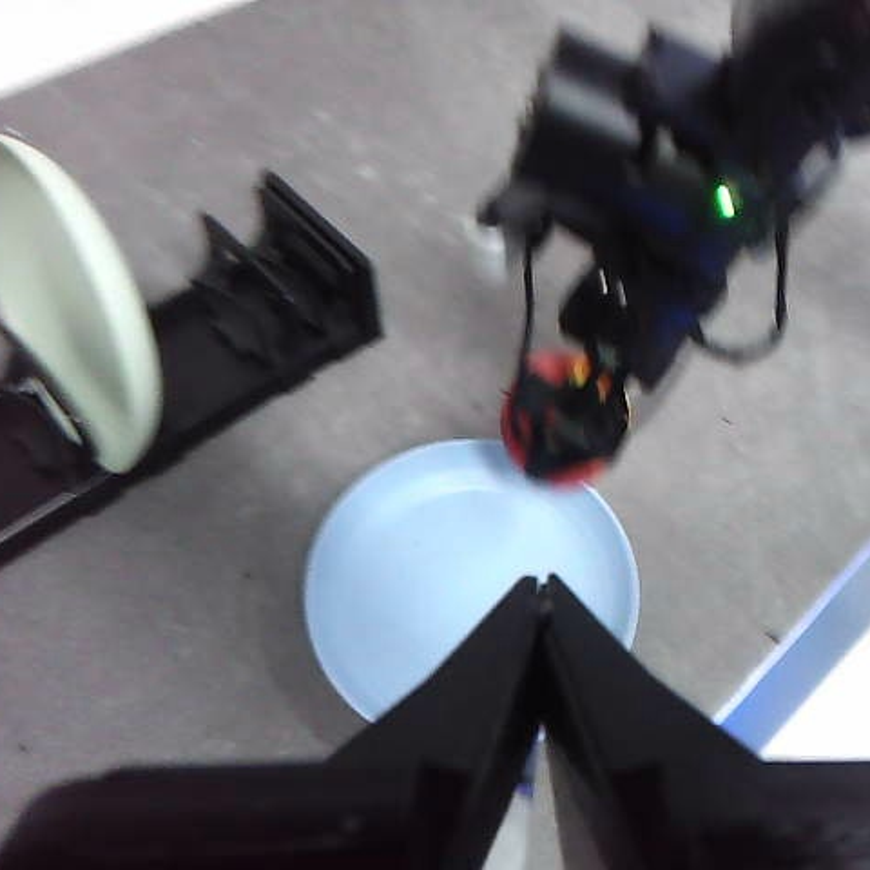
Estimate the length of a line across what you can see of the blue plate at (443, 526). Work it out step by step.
Real size: about 19.7 cm
Opposite edges: (306, 609), (616, 520)
Apparent size = sqrt((616 - 306)^2 + (609 - 520)^2) = 323 px
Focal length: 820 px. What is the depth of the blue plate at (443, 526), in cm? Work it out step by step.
Distance from the camera = focal length * real size / apparent size = 820 * 19.7 / 323 = 50.0 cm
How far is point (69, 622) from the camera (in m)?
0.488
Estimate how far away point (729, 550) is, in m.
0.547
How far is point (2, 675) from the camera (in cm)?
46.8
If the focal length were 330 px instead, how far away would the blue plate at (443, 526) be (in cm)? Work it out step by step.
Distance from the camera = focal length * real size / apparent size = 330 * 19.7 / 323 = 20.1 cm
